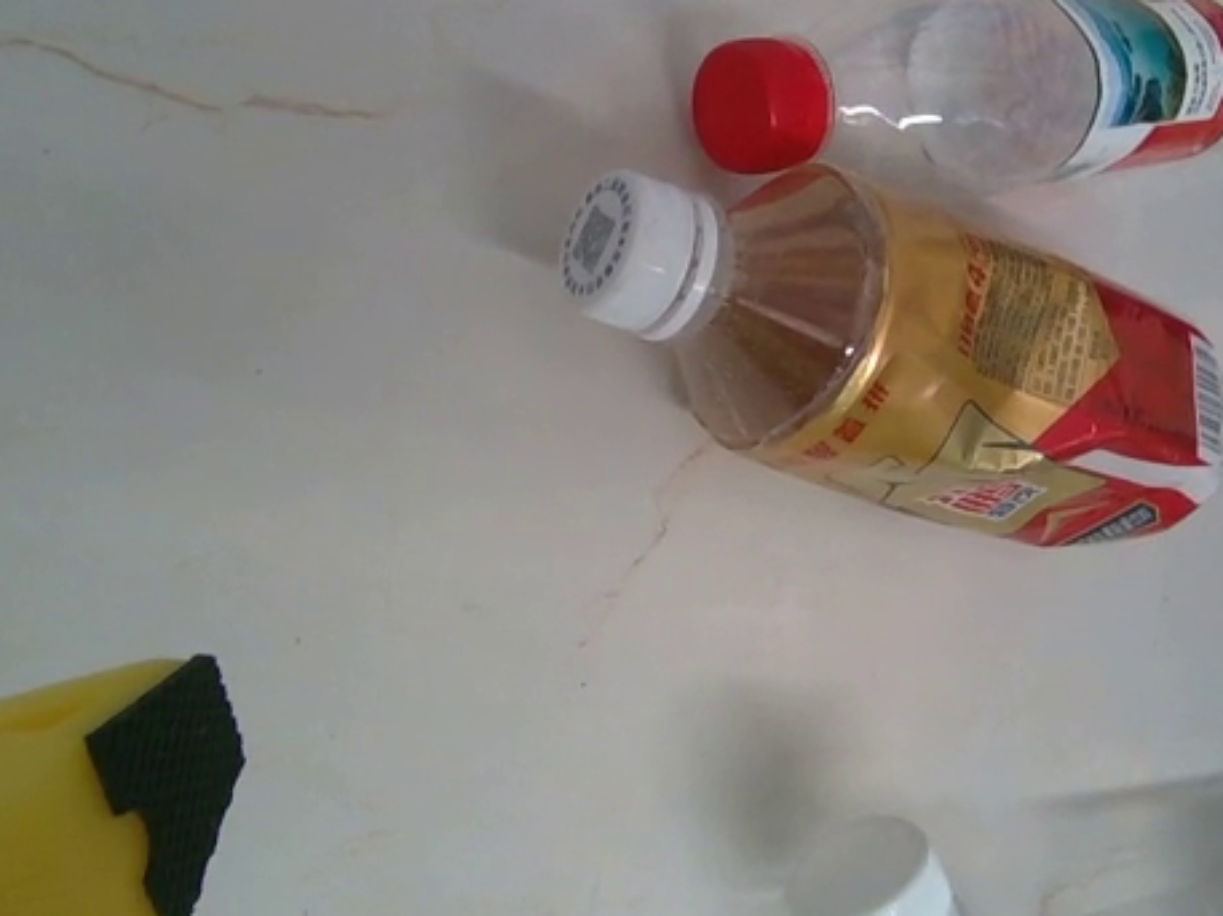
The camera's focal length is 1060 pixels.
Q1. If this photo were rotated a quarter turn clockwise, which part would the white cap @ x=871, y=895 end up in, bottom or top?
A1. Bottom.

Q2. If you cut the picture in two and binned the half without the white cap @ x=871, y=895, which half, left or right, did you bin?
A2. Left.

